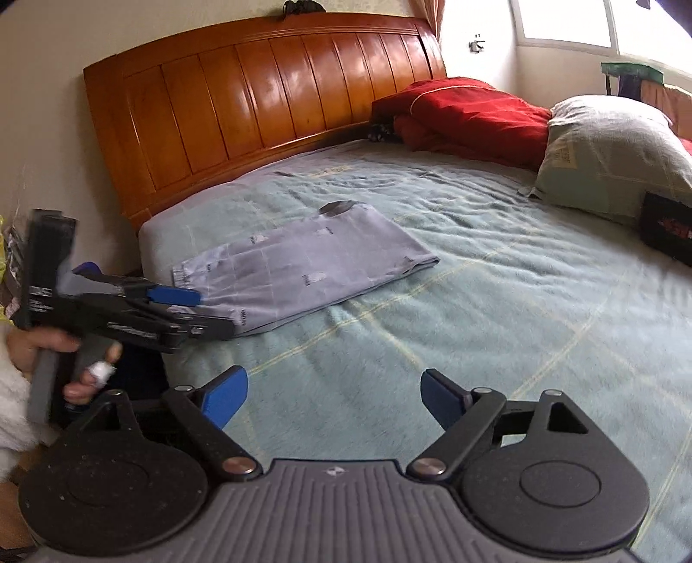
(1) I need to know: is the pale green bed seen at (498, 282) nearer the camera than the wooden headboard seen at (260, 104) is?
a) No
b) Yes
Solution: b
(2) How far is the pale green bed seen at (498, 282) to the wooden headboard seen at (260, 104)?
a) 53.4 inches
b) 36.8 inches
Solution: b
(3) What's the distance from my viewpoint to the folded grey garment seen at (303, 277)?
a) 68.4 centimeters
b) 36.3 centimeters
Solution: b
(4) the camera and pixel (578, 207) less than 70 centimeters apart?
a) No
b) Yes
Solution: b
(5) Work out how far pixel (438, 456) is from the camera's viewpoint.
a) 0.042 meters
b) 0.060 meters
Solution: b
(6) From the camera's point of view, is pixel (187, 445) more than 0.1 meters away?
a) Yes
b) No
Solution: b
